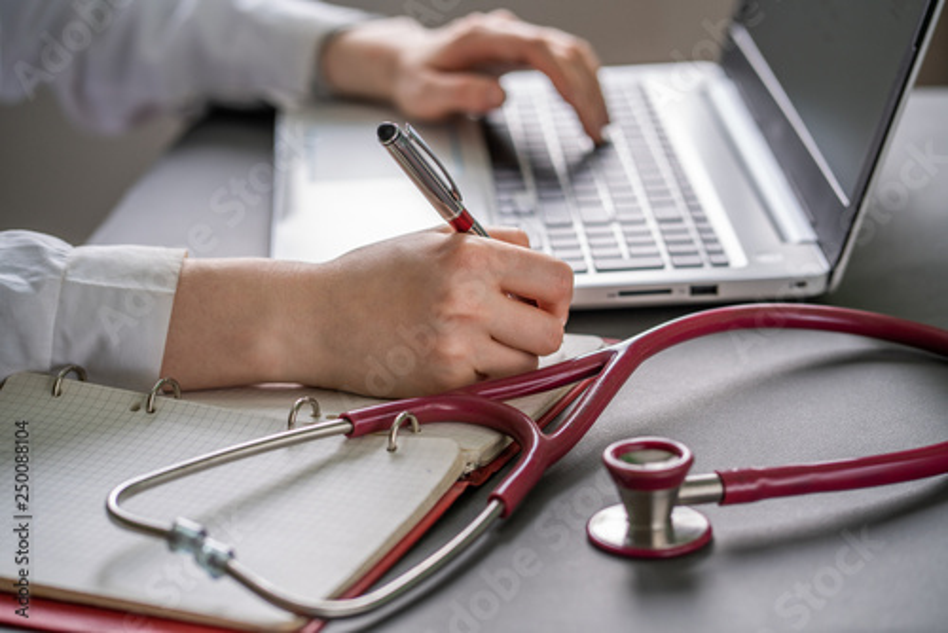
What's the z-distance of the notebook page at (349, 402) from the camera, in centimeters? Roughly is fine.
About 65cm from the camera.
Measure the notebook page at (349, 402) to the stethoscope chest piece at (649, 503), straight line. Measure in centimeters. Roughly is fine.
Looks like 15cm.
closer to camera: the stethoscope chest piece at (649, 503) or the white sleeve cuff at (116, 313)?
The stethoscope chest piece is closer.
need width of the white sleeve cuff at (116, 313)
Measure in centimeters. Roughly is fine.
Just about 6cm.
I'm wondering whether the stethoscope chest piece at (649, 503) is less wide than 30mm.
No
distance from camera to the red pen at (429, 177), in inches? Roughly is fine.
The red pen at (429, 177) sits about 25in away.
